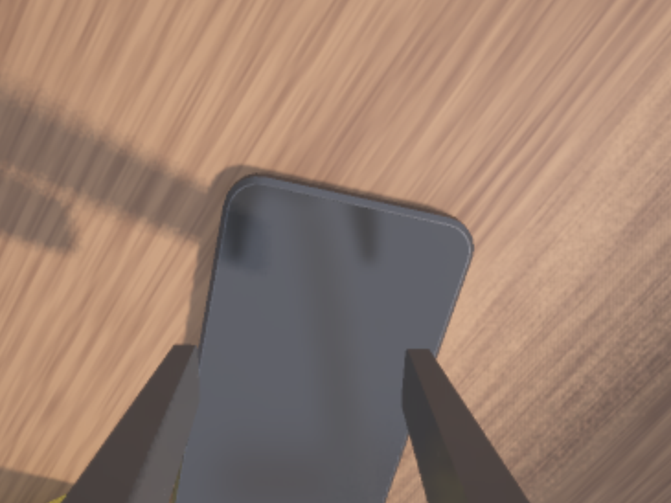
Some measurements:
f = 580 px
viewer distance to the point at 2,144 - 16.2 cm
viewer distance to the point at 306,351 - 18.0 cm
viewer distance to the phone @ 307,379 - 18.3 cm
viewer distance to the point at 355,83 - 16.2 cm
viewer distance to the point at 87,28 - 15.4 cm
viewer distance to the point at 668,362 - 19.7 cm
